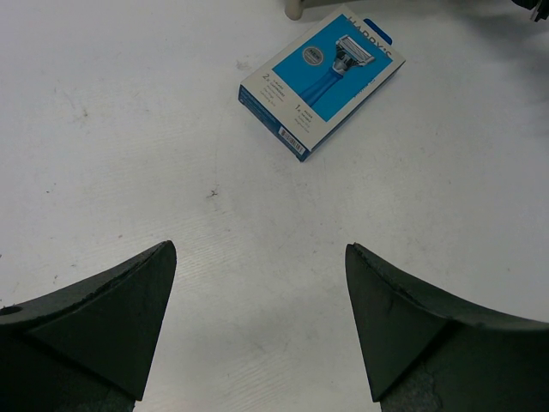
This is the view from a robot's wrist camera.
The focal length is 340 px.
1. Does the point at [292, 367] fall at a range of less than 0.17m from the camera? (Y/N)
N
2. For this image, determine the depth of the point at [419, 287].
approx. 0.094m
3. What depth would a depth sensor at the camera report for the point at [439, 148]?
approx. 0.445m
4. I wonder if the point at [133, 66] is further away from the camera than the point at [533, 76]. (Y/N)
N
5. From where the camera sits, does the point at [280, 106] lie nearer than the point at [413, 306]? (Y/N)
N
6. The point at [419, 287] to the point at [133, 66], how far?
approx. 0.415m
